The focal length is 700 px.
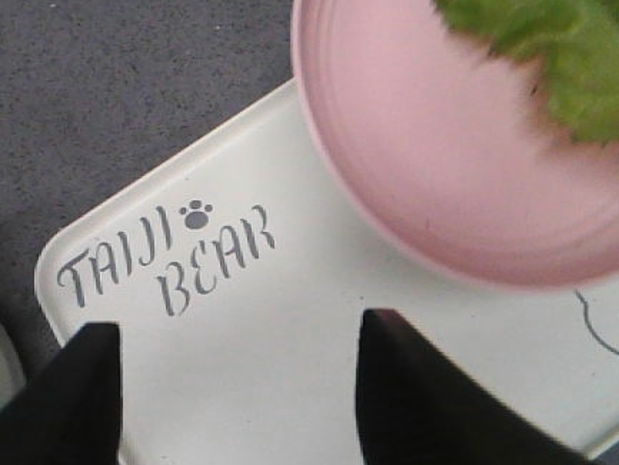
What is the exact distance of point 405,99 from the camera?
0.310m

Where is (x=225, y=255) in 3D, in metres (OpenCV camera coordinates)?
(-0.051, 0.014, 0.430)

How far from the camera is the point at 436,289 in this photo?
415mm

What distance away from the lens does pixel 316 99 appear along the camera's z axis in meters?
0.284

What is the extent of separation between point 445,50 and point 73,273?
26.0cm

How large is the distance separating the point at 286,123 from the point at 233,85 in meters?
0.051

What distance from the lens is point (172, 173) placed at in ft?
1.470

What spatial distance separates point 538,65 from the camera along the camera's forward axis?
12.52 inches

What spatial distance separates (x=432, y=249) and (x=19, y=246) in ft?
0.916

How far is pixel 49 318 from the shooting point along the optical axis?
0.419 metres

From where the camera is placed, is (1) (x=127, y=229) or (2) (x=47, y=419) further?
(1) (x=127, y=229)

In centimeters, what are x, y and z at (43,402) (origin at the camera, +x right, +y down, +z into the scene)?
(-3.3, 2.1, 8.6)

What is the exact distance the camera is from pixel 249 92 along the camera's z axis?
18.54 inches

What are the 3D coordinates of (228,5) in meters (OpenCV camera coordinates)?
(-0.058, -0.164, 0.499)

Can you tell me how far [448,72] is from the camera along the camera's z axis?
0.314 m

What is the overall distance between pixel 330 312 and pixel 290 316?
0.076 ft

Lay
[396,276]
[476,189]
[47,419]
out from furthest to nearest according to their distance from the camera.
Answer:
[396,276] > [476,189] > [47,419]

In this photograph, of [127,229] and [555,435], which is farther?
[127,229]

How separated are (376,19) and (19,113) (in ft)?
0.962

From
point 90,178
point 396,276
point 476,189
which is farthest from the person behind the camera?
point 90,178

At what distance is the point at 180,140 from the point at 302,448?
0.207 meters

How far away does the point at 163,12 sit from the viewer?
0.501m

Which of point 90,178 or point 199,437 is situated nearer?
point 199,437
